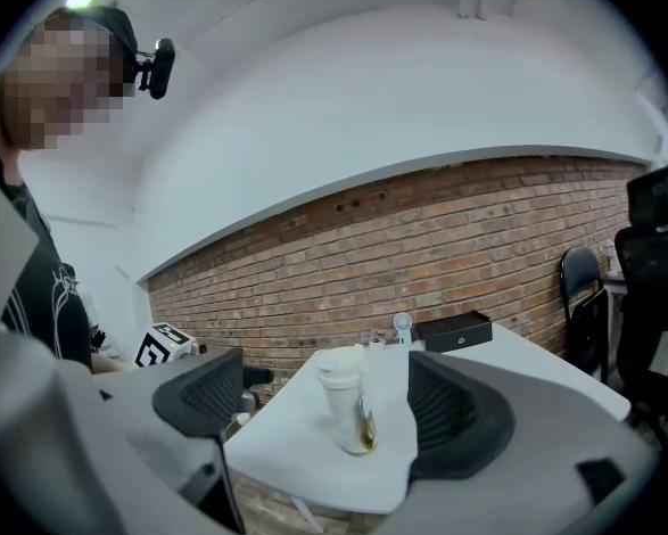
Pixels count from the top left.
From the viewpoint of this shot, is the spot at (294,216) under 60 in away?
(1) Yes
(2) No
1
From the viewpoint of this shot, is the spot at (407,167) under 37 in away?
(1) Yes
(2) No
1
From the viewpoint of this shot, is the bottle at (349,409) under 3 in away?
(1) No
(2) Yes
1
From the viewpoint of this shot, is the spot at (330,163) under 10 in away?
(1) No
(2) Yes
1
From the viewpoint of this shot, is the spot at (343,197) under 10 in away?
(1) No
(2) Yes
1
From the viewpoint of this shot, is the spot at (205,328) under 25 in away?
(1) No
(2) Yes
1
